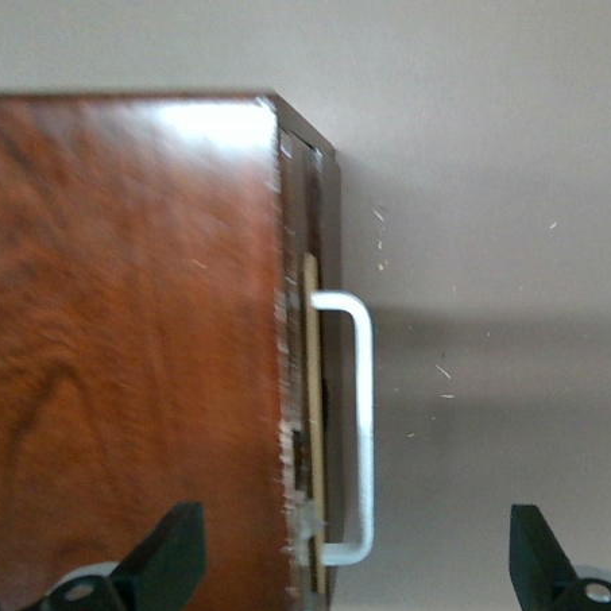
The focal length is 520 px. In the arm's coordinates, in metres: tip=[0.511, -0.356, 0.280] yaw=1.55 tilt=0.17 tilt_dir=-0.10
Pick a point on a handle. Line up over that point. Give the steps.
Handle: pixel (344, 553)
Where the gripper would land: (369, 380)
Error right in the image ~ -0.017 m
Error up in the image ~ -0.101 m
Image right, in the arm's axes = (cos(yaw), sin(yaw)) = (cos(1.55), sin(1.55)) = (0.021, 1.000)
Image up, in the arm's axes = (-sin(yaw), cos(yaw)) = (-1.000, 0.021)
Move = error right * image right + error up * image up = -0.017 * (0.021, 1.000) + (-0.101) * (-1.000, 0.021) = (0.101, -0.019) m
New position = tip + move = (0.511, -0.356) + (0.101, -0.019) = (0.612, -0.375) m
Length of the move = sqrt(0.101**2 + (-0.019)**2) = 0.103 m
Lined up to begin with (within 0.02 m)? 0.103 >= 0.02, so no
